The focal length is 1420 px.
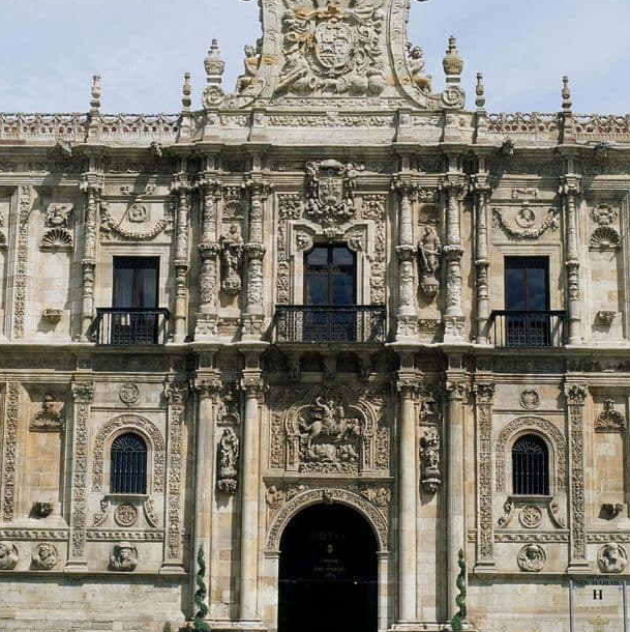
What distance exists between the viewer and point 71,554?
43697mm

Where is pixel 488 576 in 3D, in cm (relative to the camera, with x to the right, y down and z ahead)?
(527, 788, 4310)

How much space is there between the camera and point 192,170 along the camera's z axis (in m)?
45.7

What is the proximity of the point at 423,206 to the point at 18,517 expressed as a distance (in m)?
15.9

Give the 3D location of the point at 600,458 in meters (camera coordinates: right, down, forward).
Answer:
(8.93, 4.44, 44.33)

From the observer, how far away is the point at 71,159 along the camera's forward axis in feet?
151

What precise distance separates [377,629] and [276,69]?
1803cm

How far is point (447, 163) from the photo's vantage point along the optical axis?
44.9 m

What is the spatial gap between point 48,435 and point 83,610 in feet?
18.2

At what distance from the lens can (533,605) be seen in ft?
141

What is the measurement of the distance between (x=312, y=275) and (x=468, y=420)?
22.0ft

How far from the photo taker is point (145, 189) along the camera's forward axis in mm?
45790

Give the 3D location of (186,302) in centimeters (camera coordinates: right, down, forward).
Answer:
(-405, -44, 4489)

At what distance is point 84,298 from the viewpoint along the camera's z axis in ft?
148

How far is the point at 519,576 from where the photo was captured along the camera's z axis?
43144 mm

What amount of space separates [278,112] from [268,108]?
0.36m

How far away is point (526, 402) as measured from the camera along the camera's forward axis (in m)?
44.3

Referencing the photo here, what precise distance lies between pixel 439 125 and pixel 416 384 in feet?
27.7
